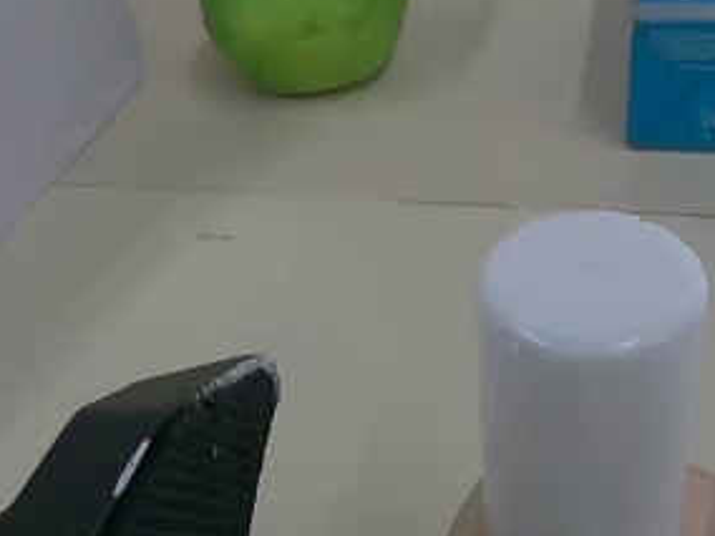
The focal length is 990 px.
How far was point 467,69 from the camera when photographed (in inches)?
13.69

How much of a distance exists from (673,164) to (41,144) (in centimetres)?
18.9

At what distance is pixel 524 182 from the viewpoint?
0.291 metres

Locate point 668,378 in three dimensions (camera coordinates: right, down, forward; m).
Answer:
(0.031, 0.011, 0.095)

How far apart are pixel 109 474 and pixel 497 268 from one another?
0.047 meters

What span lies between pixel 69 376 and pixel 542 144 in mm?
151

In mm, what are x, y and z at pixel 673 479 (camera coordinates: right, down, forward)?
(35, 23, 106)

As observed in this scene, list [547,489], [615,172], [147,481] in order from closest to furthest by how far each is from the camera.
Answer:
[147,481], [547,489], [615,172]

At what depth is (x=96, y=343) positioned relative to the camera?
0.262 metres

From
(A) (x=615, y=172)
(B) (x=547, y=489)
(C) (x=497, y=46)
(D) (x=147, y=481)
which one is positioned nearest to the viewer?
(D) (x=147, y=481)

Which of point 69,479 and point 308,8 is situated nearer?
point 69,479

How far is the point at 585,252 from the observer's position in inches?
4.06

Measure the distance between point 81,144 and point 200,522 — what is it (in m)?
0.269

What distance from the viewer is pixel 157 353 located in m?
0.255

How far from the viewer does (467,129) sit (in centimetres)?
31.8

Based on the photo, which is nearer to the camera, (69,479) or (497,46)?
(69,479)

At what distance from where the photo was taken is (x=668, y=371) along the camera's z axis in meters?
0.094

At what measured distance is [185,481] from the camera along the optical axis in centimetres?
8.1

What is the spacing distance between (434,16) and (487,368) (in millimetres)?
296

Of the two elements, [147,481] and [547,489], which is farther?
[547,489]

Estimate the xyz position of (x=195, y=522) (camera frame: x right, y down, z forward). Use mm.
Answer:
(-13, 20, 83)

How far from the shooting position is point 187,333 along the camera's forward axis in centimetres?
26.0

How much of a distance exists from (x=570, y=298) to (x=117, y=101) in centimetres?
28.1
